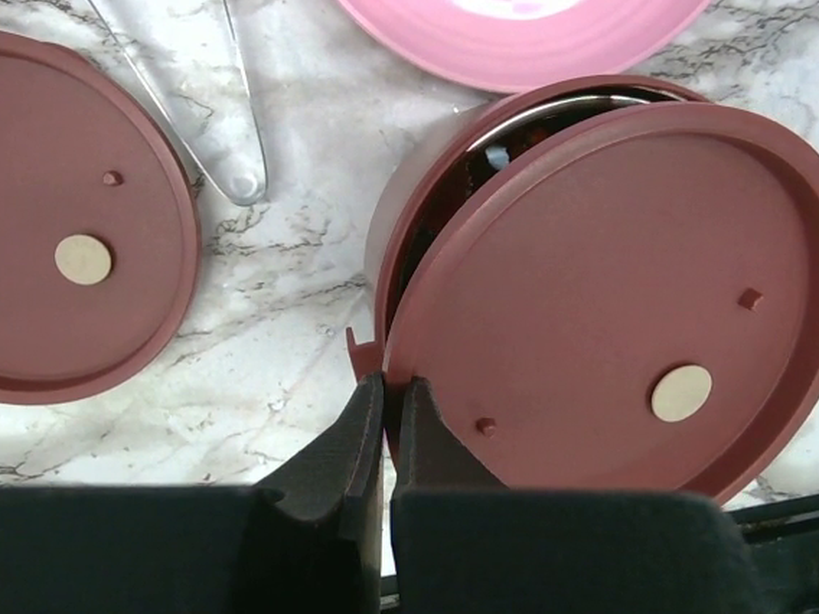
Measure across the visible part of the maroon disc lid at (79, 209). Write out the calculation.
Physical span ≈ 13.6 cm
Edges: (79, 56), (79, 398)
Span in pixels = 398 - 56 = 342 px
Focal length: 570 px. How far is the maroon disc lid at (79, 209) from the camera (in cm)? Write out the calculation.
Distance from the camera = focal length × physical span / span in pixels = 570 × 13.6 / 342 = 22.7 cm
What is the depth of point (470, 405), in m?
0.16
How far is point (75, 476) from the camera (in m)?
0.27
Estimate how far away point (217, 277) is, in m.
0.25
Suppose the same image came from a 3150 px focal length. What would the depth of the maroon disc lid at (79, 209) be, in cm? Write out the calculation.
Distance from the camera = focal length × physical span / span in pixels = 3150 × 13.6 / 342 = 125.3 cm
